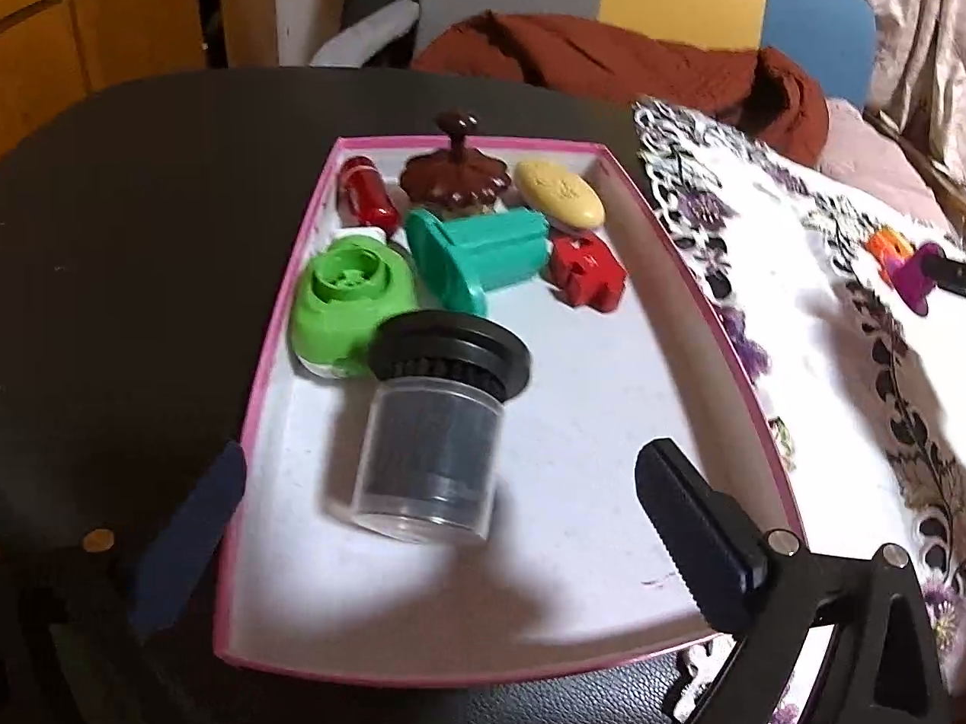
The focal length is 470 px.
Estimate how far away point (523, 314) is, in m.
0.227
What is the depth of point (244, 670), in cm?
11.2
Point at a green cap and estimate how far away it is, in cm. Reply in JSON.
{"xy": [344, 311], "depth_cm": 17.6}
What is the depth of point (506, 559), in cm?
14.3
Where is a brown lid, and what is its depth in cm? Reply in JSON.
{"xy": [455, 171], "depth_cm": 25.7}
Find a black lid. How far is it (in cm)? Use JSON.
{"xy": [451, 346], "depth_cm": 14.5}
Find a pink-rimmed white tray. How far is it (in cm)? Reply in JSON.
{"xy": [596, 532], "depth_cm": 14.9}
